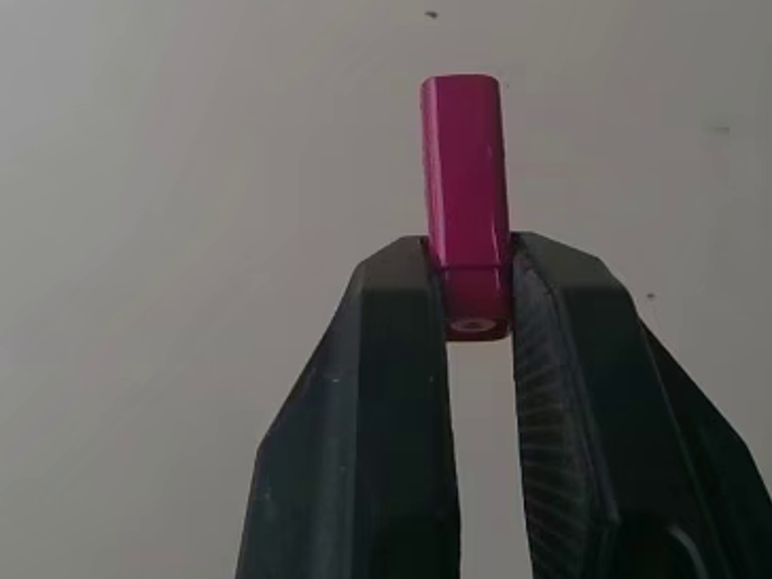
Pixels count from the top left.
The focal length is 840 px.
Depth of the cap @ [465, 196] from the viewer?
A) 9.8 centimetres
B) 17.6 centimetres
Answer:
A
